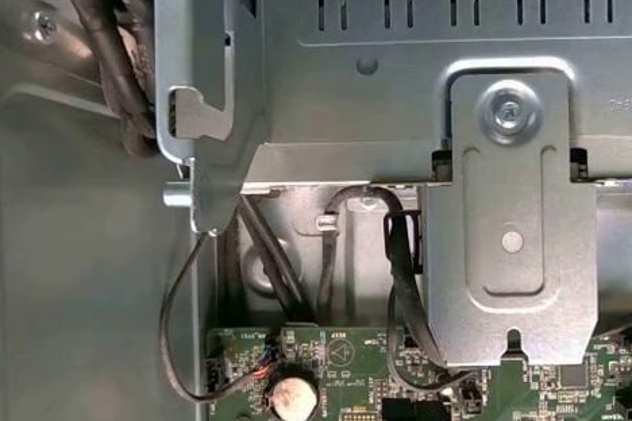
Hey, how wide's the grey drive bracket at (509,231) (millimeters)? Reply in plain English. The estimated width of the grey drive bracket at (509,231) is 48 mm.
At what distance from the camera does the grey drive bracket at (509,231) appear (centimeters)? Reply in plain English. The range from the camera to the grey drive bracket at (509,231) is 15.2 cm.
